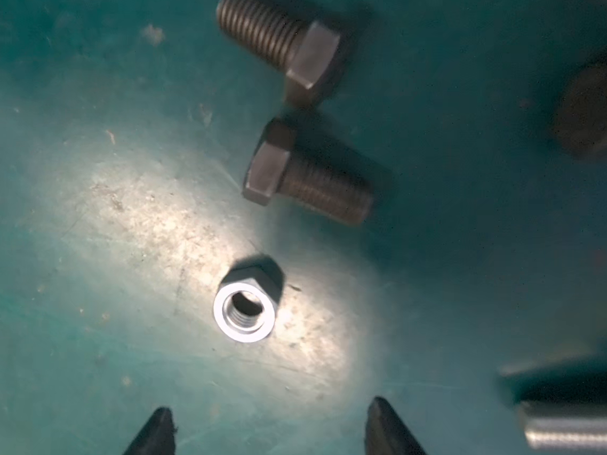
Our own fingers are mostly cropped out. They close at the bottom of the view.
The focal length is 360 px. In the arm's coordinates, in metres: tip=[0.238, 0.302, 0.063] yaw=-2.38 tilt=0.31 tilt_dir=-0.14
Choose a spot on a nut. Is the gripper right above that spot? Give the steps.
Nut: at (245, 311)
Going straight down, the gripper lands at: (290, 343)
Gap right in the image ≈ -0.018 m
Gap up in the image ≈ 0.013 m
Image right, in the arm's axes = (cos(yaw), sin(yaw)) = (cos(-2.38), sin(-2.38)) = (-0.724, -0.690)
Image up, in the arm's axes = (-sin(yaw), cos(yaw)) = (0.690, -0.724)
Move = gap right × image right + gap up × image up = -0.018 × (-0.724, -0.690) + 0.013 × (0.690, -0.724) = (0.022, 0.003) m
Goal = tip + move = (0.238, 0.302) + (0.022, 0.003) = (0.260, 0.305) m
Distance to move = √(0.022² + 0.003²) = 0.022 m
Lined up (within 0.02 m)? 0.022 ≥ 0.02, so no
